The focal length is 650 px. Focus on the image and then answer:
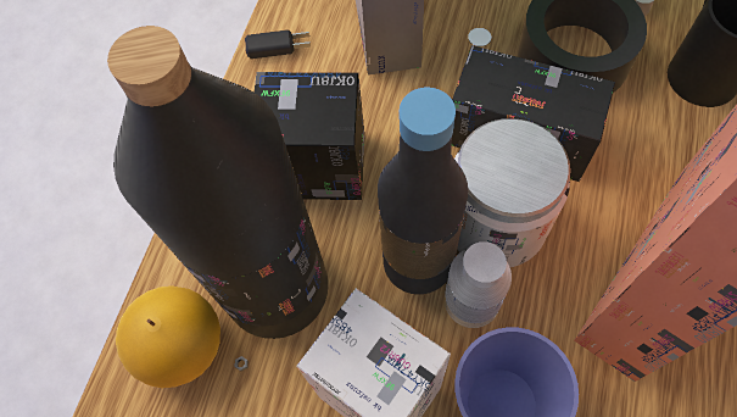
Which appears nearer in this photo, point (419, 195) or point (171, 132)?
point (171, 132)

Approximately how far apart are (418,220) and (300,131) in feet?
0.461

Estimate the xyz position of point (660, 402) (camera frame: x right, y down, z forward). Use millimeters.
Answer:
(224, 149, 499)

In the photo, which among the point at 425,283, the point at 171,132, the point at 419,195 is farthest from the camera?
the point at 425,283

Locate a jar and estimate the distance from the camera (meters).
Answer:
(512, 187), 0.465 meters

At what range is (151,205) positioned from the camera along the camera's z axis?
0.320 metres

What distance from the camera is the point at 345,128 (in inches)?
19.78

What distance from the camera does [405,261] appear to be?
1.571 ft

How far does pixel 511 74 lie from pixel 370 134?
14.1 cm

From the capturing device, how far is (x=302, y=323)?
0.525 m

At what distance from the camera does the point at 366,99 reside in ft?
2.059

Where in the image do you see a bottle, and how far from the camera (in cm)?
[476,284], 45.7 cm

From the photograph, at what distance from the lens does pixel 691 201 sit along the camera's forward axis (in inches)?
14.34

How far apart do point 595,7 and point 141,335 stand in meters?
0.497

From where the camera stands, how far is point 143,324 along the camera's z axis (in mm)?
473

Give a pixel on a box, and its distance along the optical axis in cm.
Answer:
[319, 129], 50.3 cm

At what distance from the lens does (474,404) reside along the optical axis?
1.646 feet

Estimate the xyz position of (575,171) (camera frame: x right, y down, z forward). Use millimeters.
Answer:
(180, -32, 566)

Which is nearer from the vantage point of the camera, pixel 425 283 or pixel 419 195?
pixel 419 195

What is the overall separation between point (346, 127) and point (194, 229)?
202 mm
